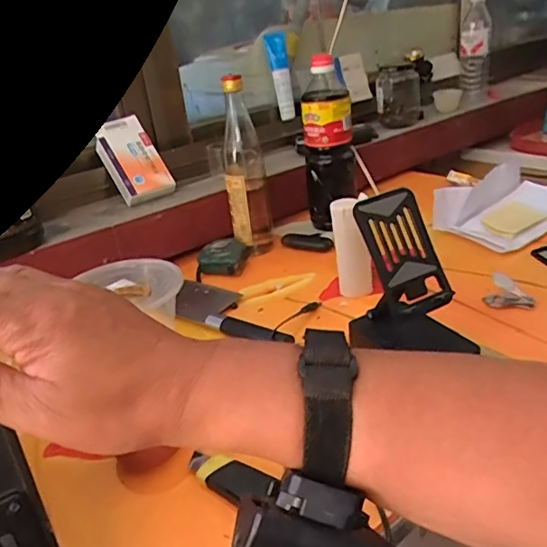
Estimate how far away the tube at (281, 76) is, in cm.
101.4
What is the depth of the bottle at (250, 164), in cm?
81.3
